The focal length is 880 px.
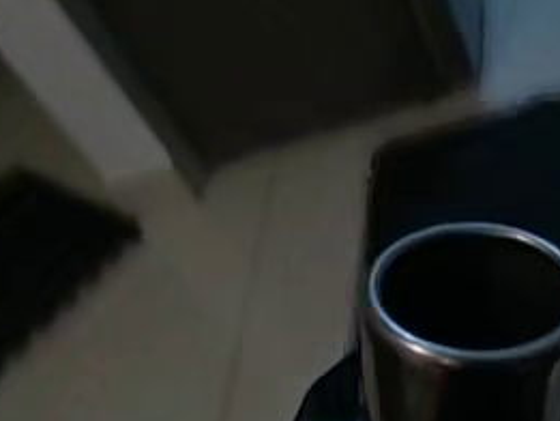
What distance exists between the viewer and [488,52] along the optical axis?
3.854ft

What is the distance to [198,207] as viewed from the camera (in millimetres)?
1233

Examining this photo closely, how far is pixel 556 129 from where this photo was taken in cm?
98.8

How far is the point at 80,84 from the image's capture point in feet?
3.805

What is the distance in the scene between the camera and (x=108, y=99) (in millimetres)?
1168

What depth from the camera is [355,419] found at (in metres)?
0.081

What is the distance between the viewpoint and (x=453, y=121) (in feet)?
3.609

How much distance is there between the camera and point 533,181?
94.8cm

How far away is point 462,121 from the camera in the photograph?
1.087 meters

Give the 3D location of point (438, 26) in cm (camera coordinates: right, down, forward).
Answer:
(19.7, -22.5, 107.0)
